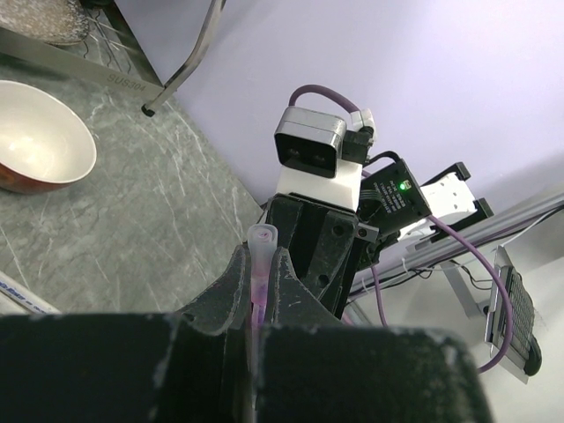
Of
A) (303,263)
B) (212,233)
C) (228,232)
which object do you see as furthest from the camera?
(228,232)

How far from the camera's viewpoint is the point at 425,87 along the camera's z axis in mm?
658

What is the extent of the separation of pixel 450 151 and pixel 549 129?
179 mm

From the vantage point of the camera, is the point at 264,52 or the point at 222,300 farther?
the point at 264,52

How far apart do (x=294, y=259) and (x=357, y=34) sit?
0.557m

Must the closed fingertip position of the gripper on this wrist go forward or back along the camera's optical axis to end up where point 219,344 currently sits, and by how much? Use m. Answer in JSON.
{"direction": "back", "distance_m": 0.104}

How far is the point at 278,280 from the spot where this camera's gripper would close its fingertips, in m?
0.048

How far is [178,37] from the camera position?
2.295 feet

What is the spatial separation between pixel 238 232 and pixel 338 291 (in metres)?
0.431

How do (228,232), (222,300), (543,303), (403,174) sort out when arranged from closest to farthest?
(222,300)
(403,174)
(228,232)
(543,303)

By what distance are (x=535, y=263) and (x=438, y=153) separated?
412 mm

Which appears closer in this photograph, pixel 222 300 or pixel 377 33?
pixel 222 300

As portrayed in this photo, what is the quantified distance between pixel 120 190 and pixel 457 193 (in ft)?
1.515

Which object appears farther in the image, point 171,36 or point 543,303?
point 543,303

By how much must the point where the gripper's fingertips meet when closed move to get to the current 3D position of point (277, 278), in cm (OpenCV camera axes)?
(0.5, 0.2, -4.5)

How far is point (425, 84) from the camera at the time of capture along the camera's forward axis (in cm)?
65.5

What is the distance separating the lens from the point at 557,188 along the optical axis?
683 millimetres

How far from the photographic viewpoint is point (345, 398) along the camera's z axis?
29mm

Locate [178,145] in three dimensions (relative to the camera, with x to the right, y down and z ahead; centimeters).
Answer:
(-18.6, -12.4, 62.7)

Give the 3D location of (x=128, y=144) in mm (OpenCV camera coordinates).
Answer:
(-232, -105, 522)

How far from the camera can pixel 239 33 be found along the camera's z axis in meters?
0.672

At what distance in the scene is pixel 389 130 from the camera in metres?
0.704

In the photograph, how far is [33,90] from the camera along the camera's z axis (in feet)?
1.162

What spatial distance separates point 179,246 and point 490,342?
52.5 centimetres

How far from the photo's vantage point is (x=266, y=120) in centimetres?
73.7

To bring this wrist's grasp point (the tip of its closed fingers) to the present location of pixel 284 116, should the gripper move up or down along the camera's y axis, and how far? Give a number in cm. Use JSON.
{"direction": "up", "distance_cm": 7.8}

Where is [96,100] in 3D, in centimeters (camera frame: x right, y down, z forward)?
(-27.6, -16.9, 51.3)
